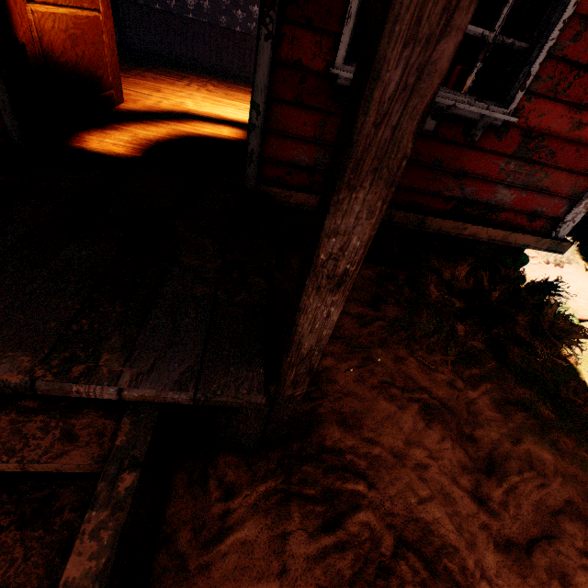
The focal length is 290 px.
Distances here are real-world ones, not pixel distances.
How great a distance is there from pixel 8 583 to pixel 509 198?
12.5 ft

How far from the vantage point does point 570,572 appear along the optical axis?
4.72 feet

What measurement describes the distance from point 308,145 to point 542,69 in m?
1.73

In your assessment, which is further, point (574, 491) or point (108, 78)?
point (108, 78)

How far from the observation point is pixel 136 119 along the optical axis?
3.07 meters

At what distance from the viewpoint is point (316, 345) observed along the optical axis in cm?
107

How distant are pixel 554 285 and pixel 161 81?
6014 mm

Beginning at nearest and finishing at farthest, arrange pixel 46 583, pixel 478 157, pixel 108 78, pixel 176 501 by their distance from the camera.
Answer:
1. pixel 46 583
2. pixel 176 501
3. pixel 478 157
4. pixel 108 78

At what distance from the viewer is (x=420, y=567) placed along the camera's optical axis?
1.37m

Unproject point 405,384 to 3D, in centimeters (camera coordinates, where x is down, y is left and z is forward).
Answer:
(63, -78, 206)

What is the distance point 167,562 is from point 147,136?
10.4 ft

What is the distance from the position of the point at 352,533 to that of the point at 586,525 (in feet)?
4.45

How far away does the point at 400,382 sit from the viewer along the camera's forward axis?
6.77ft

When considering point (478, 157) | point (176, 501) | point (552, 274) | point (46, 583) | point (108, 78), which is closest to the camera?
point (46, 583)

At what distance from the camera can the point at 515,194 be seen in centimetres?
272

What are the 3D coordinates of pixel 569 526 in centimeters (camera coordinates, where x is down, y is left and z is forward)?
(126, -149, 159)

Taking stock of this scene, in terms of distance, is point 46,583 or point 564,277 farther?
point 564,277

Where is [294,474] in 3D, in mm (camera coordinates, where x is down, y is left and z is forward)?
(945, -2, 1539)

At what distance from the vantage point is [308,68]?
2010mm

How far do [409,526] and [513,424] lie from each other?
1.08 metres

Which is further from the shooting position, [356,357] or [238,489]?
[356,357]

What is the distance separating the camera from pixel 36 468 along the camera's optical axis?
0.92m

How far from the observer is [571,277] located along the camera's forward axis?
161 inches
